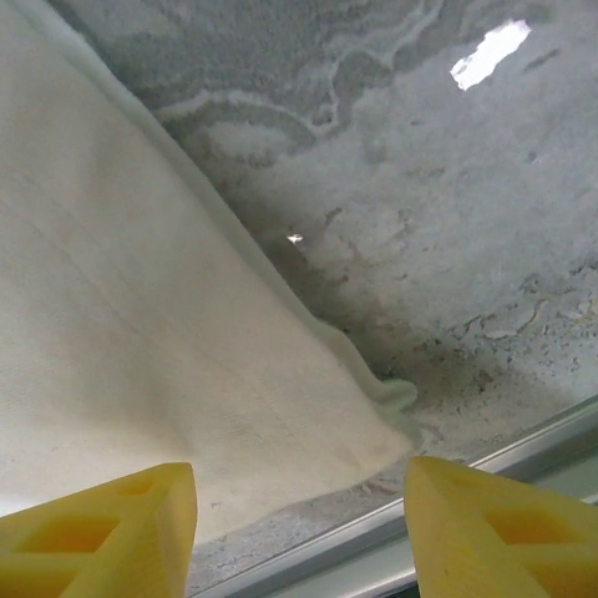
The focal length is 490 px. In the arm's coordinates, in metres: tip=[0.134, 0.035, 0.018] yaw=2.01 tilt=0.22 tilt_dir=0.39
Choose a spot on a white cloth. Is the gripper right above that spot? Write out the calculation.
White cloth: pixel (99, 330)
Going straight down, the gripper lands at: (300, 439)
Error right in the picture ≈ -0.034 m
Error up in the picture ≈ 0.030 m
Picture right, in the arm's axes = (cos(yaw), sin(yaw)) = (cos(2.01), sin(2.01)) = (-0.425, 0.905)
Picture up, in the arm's axes = (-sin(yaw), cos(yaw)) = (-0.905, -0.425)
Move = error right × picture right + error up × picture up = -0.034 × (-0.425, 0.905) + 0.030 × (-0.905, -0.425) = (-0.013, -0.044) m
Goal = tip + move = (0.134, 0.035) + (-0.013, -0.044) = (0.121, -0.009) m
Distance to move = √((-0.013)² + (-0.044)²) = 0.046 m
Lined up (within 0.02 m)? 0.046 ≥ 0.02, so no
